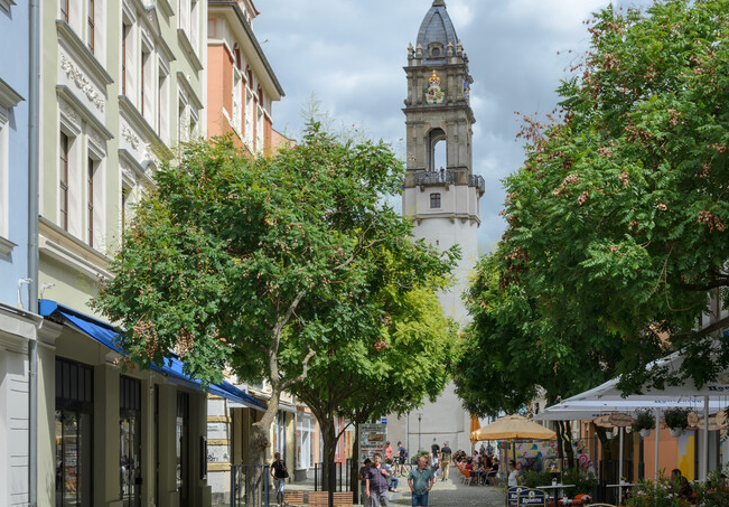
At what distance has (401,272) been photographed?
67.6ft

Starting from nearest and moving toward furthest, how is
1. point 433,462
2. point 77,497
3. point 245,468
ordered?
point 245,468
point 77,497
point 433,462

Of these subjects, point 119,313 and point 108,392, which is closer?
point 119,313

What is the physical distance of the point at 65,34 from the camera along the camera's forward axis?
811 inches

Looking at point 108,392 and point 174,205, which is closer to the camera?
point 174,205

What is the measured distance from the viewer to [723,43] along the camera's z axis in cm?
1495

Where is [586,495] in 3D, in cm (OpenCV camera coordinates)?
(396, 432, 2239)

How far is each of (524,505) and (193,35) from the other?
52.6 feet

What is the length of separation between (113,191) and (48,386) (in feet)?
18.2

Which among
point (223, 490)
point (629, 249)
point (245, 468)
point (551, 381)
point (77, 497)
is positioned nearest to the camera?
point (629, 249)

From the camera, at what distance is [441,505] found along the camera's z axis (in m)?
40.2

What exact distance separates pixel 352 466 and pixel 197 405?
7.72 m

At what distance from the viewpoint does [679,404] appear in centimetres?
2305

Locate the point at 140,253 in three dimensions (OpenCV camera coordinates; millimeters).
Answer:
(-3179, 1, 18004)

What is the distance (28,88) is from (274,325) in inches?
199

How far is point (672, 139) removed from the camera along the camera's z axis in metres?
14.5

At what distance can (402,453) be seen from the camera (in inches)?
2938

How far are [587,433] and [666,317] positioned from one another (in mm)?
48431

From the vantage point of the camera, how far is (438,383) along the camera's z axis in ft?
108

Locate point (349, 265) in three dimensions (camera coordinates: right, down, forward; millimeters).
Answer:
(-221, 188, 19200)

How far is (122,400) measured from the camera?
81.8 ft

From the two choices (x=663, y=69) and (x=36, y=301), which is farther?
(x=36, y=301)

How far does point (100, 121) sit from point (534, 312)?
12.4 metres
